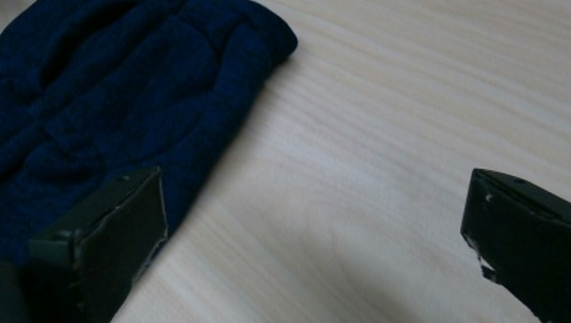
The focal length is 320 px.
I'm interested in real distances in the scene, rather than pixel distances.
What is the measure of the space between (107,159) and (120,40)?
0.073 meters

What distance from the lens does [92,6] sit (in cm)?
19.5

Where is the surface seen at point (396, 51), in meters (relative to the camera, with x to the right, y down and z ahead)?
(0.068, -0.067, 0.191)

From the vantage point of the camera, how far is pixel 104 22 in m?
0.197

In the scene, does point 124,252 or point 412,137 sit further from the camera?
point 412,137

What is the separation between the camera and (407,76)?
18.3 cm

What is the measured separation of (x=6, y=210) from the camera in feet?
0.550

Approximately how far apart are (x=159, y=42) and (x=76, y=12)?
62 millimetres

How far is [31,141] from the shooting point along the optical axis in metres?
0.176

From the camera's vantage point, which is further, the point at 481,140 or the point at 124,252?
the point at 481,140

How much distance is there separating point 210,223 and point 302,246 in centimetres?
4.7

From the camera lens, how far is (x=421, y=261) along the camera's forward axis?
140 millimetres

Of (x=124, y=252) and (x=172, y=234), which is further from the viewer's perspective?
(x=172, y=234)

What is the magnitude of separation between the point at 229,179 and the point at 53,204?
95 millimetres

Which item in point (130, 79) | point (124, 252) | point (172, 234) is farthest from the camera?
point (130, 79)

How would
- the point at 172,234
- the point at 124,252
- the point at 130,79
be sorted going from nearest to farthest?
the point at 124,252, the point at 172,234, the point at 130,79

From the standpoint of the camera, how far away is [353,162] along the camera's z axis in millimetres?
163

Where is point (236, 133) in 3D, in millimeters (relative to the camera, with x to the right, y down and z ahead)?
(-27, -16, 178)

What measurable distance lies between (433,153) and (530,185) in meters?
0.088

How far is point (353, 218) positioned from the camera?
151 mm

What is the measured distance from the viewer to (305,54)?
197 mm

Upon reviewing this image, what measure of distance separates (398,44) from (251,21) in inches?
3.55

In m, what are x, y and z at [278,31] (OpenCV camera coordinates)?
(-0.004, -0.076, 0.183)
